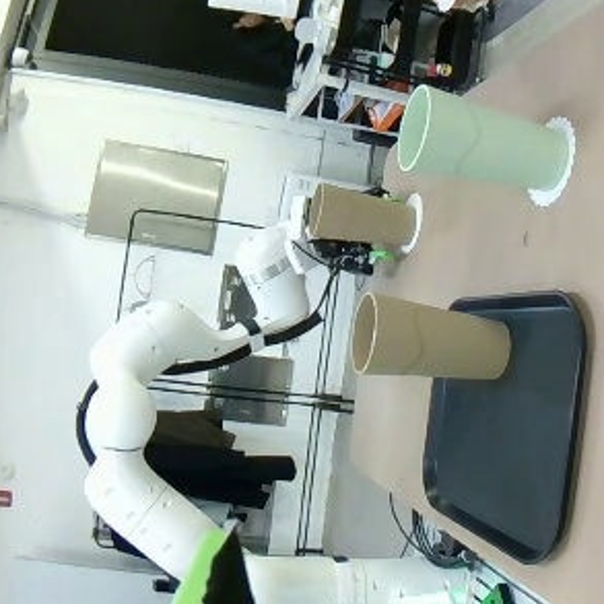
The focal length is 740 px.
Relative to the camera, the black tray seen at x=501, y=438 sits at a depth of 78.9 centimetres.
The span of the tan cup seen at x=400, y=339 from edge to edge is 7.1 centimetres.
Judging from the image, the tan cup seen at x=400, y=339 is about 17.0 centimetres long.
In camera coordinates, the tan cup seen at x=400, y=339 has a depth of 74.2 centimetres.
